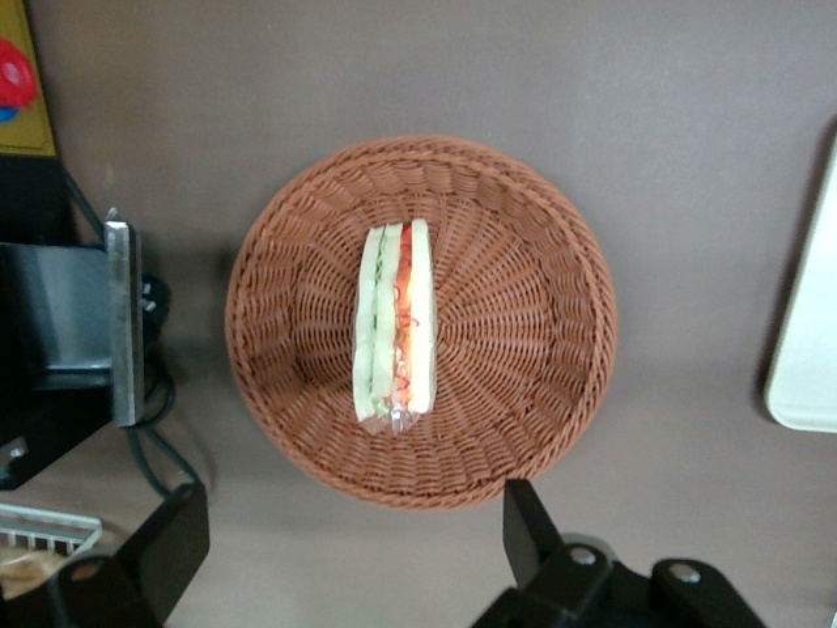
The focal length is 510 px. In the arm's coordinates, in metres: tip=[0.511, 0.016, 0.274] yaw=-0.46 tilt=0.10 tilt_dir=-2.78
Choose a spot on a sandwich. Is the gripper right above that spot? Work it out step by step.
Sandwich: pixel (392, 325)
Spot straight below the gripper: (418, 339)
Error right in the picture ≈ -0.018 m
Error up in the picture ≈ 0.009 m
Picture right, in the arm's axes = (cos(yaw), sin(yaw)) = (cos(-0.46), sin(-0.46)) = (0.896, -0.444)
Picture up, in the arm's axes = (-sin(yaw), cos(yaw)) = (0.444, 0.896)
Move = error right * picture right + error up * picture up = -0.018 * (0.896, -0.444) + 0.009 * (0.444, 0.896) = (-0.012, 0.016) m
New position = tip + move = (0.511, 0.016) + (-0.012, 0.016) = (0.499, 0.032) m
Length of the move = sqrt((-0.012)^2 + 0.016^2) = 0.02000 m
Lined up (within 0.02 m)? 0.02000 >= 0.02, so no
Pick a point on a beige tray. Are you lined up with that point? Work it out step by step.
Beige tray: pixel (811, 309)
Spot straight below the gripper: (418, 339)
Error right in the picture ≈ 0.313 m
Error up in the picture ≈ 0.000 m
Picture right, in the arm's axes = (cos(yaw), sin(yaw)) = (cos(-0.46), sin(-0.46)) = (0.896, -0.444)
Picture up, in the arm's axes = (-sin(yaw), cos(yaw)) = (0.444, 0.896)
Move = error right * picture right + error up * picture up = 0.313 * (0.896, -0.444) + 0.000 * (0.444, 0.896) = (0.280, -0.139) m
New position = tip + move = (0.511, 0.016) + (0.280, -0.139) = (0.791, -0.123) m
Length of the move = sqrt(0.280^2 + (-0.139)^2) = 0.313 m
Lined up (within 0.02 m)? 0.313 >= 0.02, so no
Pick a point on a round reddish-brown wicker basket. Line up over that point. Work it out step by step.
Round reddish-brown wicker basket: pixel (523, 380)
Spot straight below the gripper: (418, 339)
Error right in the picture ≈ 0.083 m
Error up in the picture ≈ -0.061 m
Picture right, in the arm's axes = (cos(yaw), sin(yaw)) = (cos(-0.46), sin(-0.46)) = (0.896, -0.444)
Picture up, in the arm's axes = (-sin(yaw), cos(yaw)) = (0.444, 0.896)
Move = error right * picture right + error up * picture up = 0.083 * (0.896, -0.444) + (-0.061) * (0.444, 0.896) = (0.047, -0.092) m
New position = tip + move = (0.511, 0.016) + (0.047, -0.092) = (0.558, -0.076) m
Length of the move = sqrt(0.047^2 + (-0.092)^2) = 0.103 m
Lined up before moving (within 0.02 m)? 0.103 >= 0.02, so no
